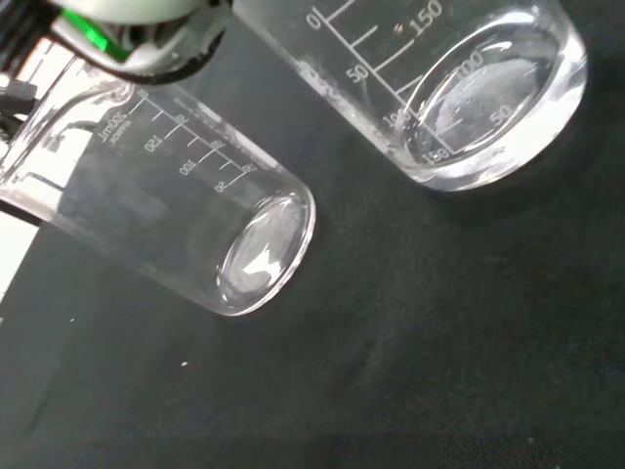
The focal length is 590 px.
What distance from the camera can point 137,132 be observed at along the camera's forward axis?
0.19 m

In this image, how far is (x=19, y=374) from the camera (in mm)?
390

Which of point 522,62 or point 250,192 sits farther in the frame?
point 250,192

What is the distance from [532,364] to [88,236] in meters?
0.14

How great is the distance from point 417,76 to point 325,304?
0.271ft

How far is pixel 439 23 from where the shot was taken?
0.455ft

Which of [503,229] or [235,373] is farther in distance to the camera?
[235,373]

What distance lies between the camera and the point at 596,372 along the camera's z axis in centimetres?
12.3

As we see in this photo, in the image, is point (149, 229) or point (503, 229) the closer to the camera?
point (503, 229)

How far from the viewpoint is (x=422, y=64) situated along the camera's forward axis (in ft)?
0.47

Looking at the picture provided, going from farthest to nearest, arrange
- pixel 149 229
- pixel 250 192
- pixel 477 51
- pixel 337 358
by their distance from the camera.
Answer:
pixel 250 192 > pixel 149 229 > pixel 337 358 > pixel 477 51

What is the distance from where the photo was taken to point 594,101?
0.525 ft

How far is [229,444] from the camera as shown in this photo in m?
0.20

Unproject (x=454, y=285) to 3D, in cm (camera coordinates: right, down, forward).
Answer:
(3.8, 1.4, 16.2)

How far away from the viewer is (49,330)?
15.44 inches

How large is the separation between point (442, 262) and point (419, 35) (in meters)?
0.06

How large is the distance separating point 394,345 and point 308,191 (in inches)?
3.51

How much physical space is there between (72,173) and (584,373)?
0.15 m

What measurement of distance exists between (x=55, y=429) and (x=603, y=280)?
27.3cm

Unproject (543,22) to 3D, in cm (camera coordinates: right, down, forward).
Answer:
(5.7, -5.3, 14.9)

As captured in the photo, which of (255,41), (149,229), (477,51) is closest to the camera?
(477,51)

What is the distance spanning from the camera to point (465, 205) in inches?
6.86

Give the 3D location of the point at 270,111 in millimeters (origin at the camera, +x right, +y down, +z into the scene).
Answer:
(-23, -65, 314)
